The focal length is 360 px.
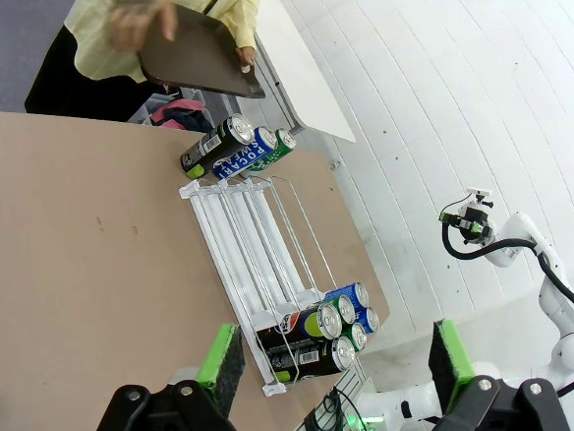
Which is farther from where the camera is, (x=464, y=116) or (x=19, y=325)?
(x=464, y=116)

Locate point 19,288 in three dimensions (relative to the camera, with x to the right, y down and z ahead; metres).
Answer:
(-0.294, 0.080, 0.308)

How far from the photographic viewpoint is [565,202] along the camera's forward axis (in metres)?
1.506

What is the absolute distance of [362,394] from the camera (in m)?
1.018

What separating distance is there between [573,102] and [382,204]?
1304mm

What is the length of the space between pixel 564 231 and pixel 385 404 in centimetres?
143.1

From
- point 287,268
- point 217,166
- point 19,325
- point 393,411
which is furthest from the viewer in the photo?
point 393,411

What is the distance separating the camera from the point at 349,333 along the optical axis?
562 millimetres

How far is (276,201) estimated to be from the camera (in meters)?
0.815

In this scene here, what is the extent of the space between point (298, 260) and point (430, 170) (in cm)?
140.6

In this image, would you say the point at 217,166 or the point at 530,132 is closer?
the point at 217,166

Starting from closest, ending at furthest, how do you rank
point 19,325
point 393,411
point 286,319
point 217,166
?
1. point 19,325
2. point 286,319
3. point 217,166
4. point 393,411

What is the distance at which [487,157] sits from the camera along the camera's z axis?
5.646 ft

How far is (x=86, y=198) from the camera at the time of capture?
0.428m

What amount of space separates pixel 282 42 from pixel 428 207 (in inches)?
46.98

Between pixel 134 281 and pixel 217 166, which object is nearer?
pixel 134 281

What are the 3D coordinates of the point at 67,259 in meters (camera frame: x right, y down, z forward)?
(-0.266, 0.052, 0.373)

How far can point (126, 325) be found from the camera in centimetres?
40.4

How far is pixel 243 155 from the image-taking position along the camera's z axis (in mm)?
614

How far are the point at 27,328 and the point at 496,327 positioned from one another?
2.143 meters

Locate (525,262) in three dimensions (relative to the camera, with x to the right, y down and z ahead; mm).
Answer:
(1318, 254, 1654)

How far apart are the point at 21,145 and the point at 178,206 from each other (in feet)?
0.889

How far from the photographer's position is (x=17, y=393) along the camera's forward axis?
25.6cm
